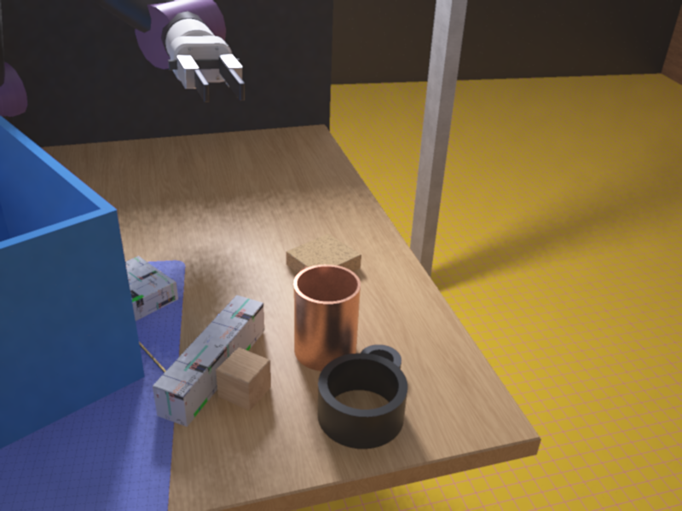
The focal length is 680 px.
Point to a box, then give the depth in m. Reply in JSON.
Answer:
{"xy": [323, 255], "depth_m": 0.962}

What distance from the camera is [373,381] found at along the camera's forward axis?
762mm

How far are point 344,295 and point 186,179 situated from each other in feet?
1.642

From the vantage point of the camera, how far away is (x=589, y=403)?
2.078 m

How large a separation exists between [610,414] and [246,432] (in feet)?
5.368

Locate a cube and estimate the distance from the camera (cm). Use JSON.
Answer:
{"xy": [244, 378], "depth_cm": 72.2}

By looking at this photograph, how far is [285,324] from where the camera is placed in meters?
0.866

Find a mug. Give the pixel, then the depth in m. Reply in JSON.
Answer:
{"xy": [325, 320], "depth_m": 0.755}

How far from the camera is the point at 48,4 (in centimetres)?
115.4

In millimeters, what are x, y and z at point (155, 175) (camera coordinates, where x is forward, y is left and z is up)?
(1202, 329, 143)

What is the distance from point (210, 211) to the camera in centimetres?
110.1

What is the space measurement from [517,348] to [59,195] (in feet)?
5.977

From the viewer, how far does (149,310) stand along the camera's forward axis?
2.853 feet

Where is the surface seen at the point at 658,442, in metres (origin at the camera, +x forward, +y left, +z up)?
(1.956, -0.916, -0.540)

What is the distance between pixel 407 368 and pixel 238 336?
203mm

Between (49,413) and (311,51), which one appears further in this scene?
(311,51)

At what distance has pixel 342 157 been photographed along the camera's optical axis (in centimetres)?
129.1

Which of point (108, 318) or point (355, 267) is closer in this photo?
point (108, 318)

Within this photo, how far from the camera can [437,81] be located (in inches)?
81.92
